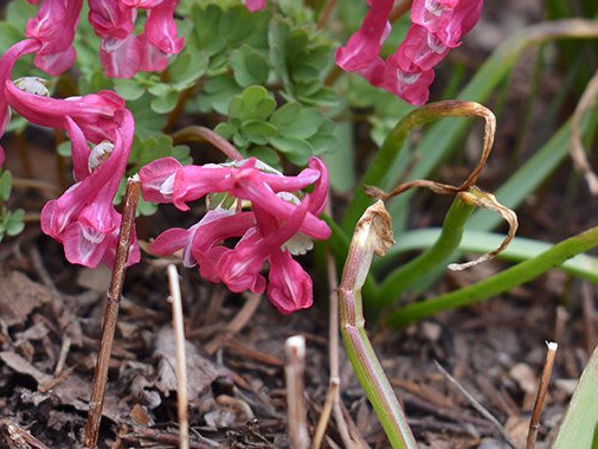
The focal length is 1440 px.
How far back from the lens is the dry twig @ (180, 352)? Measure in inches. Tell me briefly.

The dry twig @ (180, 352) is at a depth of 8.4 inches.

